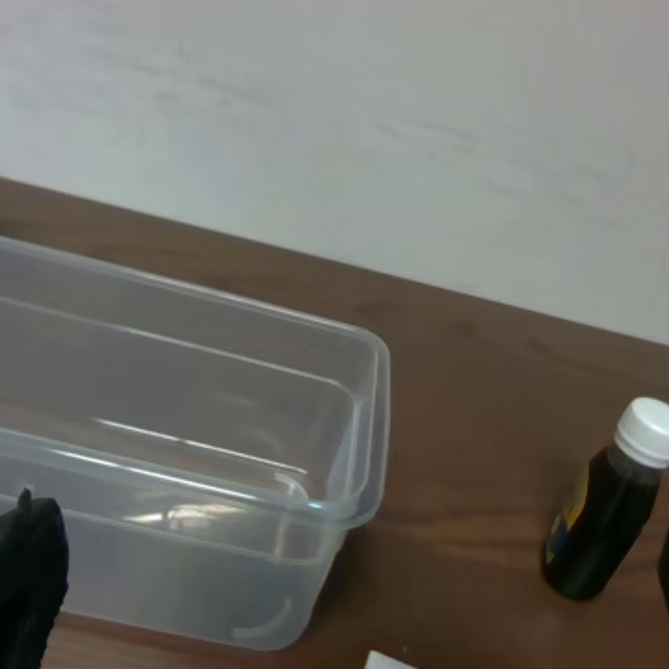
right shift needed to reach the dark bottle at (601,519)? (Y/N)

Y

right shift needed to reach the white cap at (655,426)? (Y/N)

Y

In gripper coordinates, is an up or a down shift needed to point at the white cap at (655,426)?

down

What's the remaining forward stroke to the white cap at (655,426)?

16.4 cm

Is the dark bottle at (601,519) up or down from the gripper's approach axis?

down

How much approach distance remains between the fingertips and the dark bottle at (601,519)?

16.0 cm

